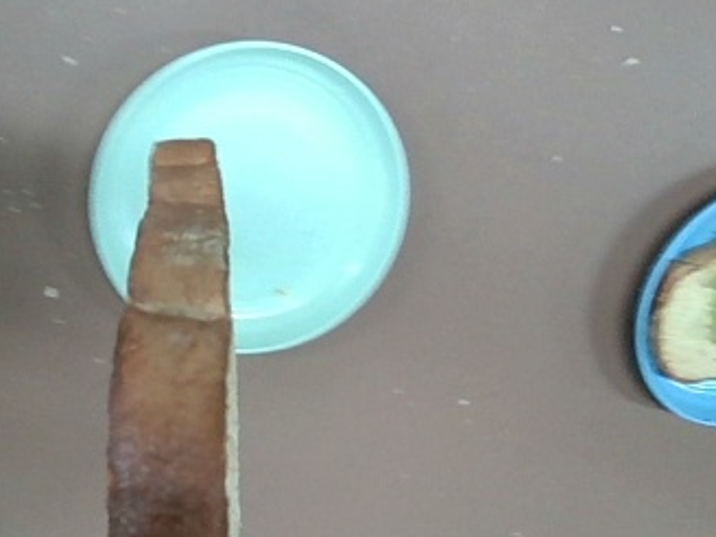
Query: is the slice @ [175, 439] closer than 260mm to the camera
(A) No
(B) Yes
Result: B
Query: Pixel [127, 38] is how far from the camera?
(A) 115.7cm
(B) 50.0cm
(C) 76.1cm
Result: B
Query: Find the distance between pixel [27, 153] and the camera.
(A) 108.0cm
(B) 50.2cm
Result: B
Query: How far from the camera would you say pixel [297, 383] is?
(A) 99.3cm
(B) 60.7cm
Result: B
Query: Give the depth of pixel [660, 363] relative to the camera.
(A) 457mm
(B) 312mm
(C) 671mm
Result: C
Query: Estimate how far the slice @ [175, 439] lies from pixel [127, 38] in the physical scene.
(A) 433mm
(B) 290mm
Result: A
